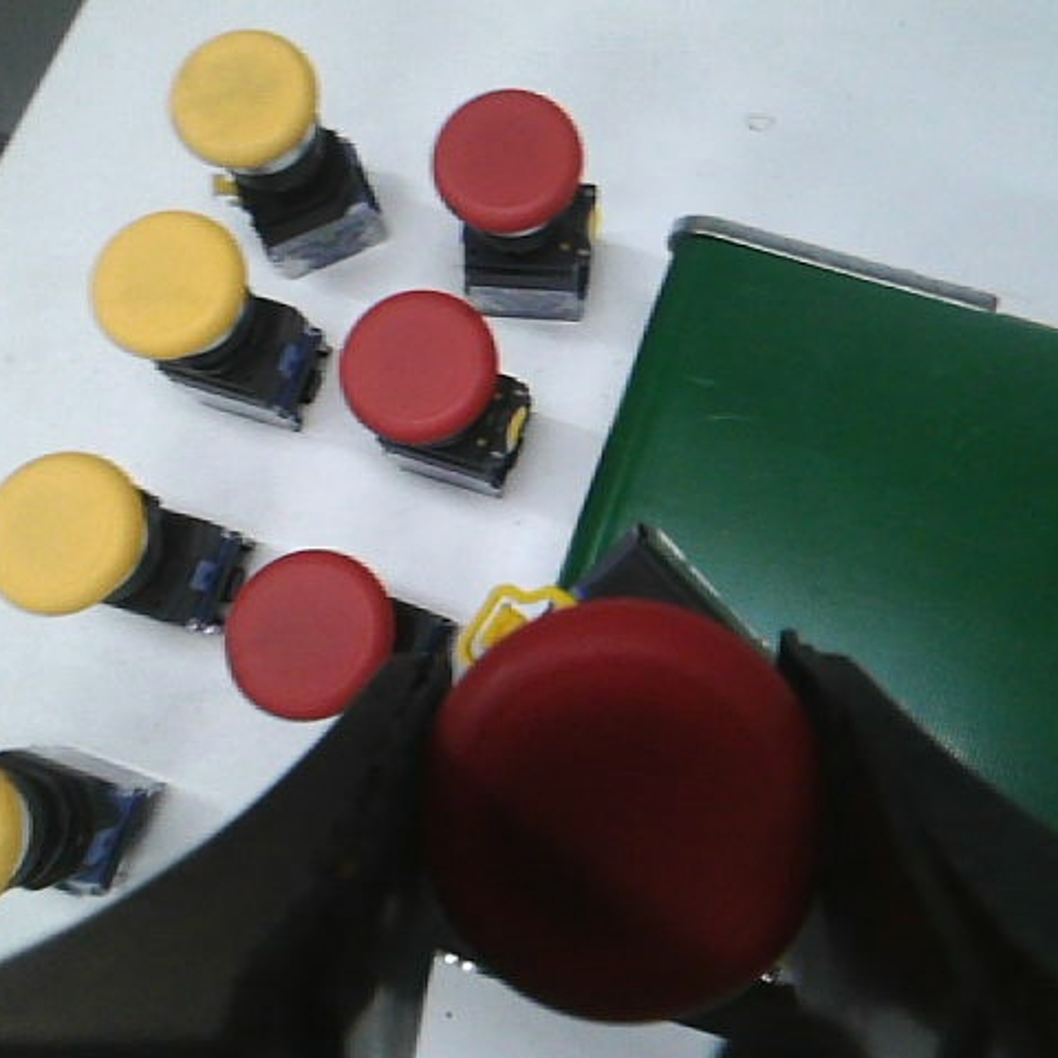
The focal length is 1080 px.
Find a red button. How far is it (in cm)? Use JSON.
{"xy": [508, 159], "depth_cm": 26.8}
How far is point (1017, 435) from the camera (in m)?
0.253
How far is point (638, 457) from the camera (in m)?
0.256
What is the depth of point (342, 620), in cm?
24.6
